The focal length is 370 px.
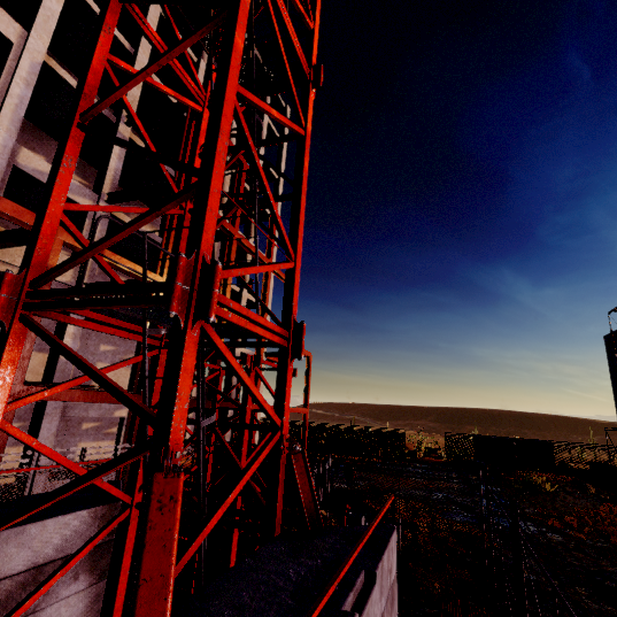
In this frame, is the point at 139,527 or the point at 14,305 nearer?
the point at 139,527

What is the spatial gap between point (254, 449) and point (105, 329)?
16.1ft

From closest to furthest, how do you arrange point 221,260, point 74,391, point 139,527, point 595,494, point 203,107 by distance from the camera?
point 139,527 → point 203,107 → point 74,391 → point 595,494 → point 221,260

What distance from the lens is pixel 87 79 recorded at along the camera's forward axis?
4.96 m

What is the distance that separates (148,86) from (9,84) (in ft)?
27.3

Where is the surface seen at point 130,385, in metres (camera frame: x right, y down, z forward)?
(-8.20, 3.52, 16.95)

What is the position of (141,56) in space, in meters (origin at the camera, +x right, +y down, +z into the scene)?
(-8.05, -12.12, 17.39)

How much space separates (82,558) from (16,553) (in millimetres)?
1000

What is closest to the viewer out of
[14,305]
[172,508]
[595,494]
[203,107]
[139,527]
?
[172,508]

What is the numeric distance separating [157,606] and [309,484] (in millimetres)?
3037

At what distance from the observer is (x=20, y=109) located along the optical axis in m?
12.2

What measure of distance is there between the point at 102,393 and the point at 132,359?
608 cm

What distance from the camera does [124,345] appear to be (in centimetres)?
2125

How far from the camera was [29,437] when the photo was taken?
4.23m

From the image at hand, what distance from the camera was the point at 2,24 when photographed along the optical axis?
11.9 metres

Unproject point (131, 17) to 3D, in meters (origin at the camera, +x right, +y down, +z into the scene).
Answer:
(-2.87, -4.70, 5.82)

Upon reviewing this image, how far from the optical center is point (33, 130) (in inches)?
655

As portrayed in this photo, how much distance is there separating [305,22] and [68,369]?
13562 mm

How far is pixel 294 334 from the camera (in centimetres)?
550

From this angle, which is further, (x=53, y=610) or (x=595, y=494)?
(x=595, y=494)

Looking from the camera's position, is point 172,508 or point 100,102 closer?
point 172,508

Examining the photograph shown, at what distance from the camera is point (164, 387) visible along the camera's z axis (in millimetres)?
3145

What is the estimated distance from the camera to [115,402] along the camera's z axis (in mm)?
10958
